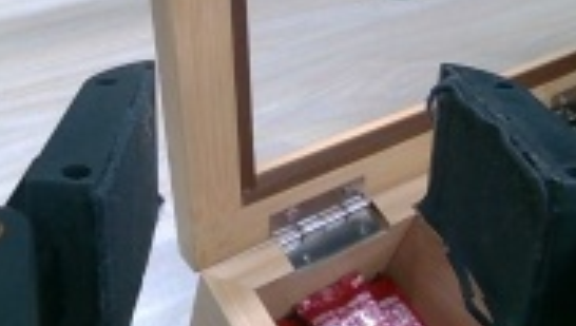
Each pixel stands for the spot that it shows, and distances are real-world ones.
The segment joining the spot at (200,292) and the spot at (365,324) has a length of 5.7 cm.
The estimated depth of the spot at (200,292) from the camera is 21.7 cm.
The estimated depth of the spot at (55,74) from the camera is 34.8 cm.
